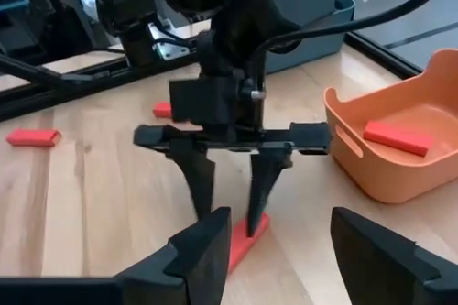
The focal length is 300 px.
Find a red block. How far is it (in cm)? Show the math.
Location: (381, 133)
Endpoints: (366, 129), (430, 147)
Size in pixels = √((430 - 366)² + (147 - 129)²) = 66 px
True size ≈ 7.6 cm
Distance from the camera = focal length × true size / size in pixels = 300 × 7.6 / 66 = 34.5 cm
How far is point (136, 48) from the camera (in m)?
0.516
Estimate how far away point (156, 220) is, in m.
0.332
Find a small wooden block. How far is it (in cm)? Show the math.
Location: (23, 137)
Endpoints: (6, 138), (59, 138)
Size in pixels = 59 - 6 = 53 px
True size ≈ 8.2 cm
Distance from the camera = focal length × true size / size in pixels = 300 × 8.2 / 53 = 46.4 cm
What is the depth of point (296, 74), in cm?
50.5
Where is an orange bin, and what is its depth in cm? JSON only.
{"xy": [439, 104], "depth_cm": 39.8}
